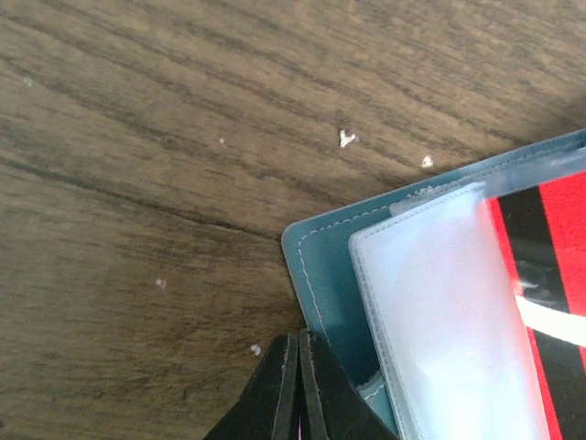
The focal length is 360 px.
What distance separates pixel <350, 375> from the camera? No need to be exact. Write numbers in words.
ten centimetres
Judging from the image, how far is pixel <520, 295> from pixel <412, 355>? No need to be exact. Write numbers in words.
four centimetres
Which one is deeper in the image, pixel <520, 295> or pixel <31, 343>?
pixel <520, 295>
Find the real distance, not the image one, between pixel <31, 343> and pixel <350, 375>. No need to be exact. Write numbers in words.
eight centimetres
Distance of pixel <309, 98> relative to pixel <258, 274>? No need to be exact. Write numbers in words.
five centimetres
Let me know the depth of pixel <309, 98>. No need to be exact. Write numbers in words.
ten centimetres
